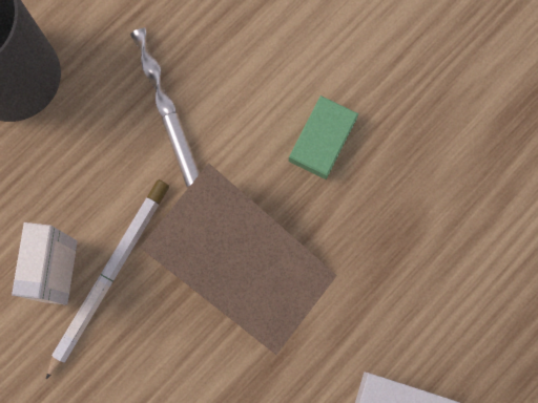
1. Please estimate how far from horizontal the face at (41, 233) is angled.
Roughly 0 degrees
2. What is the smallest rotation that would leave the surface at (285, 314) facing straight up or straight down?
Roughly 29 degrees
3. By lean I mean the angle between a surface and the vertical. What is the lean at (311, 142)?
Roughly 90 degrees
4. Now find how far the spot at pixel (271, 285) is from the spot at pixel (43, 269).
Roughly 13.8 cm
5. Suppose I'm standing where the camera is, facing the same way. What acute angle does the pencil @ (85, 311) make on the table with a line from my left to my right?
Roughly 61 degrees
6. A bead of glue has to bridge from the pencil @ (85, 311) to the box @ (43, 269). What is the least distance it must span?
Roughly 0.9 cm
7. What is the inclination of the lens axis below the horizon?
Roughly 80 degrees
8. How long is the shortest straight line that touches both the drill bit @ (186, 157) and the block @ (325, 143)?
Roughly 5.7 cm
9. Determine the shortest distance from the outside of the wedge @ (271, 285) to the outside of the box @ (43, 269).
Roughly 5.0 cm
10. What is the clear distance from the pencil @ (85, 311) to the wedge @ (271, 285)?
Roughly 1.4 cm
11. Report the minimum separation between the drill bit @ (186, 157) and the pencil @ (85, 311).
Roughly 1.0 cm
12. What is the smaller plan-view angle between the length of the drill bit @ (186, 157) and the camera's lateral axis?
Roughly 69 degrees
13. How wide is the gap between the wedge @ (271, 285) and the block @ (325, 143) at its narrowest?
Roughly 4.0 cm
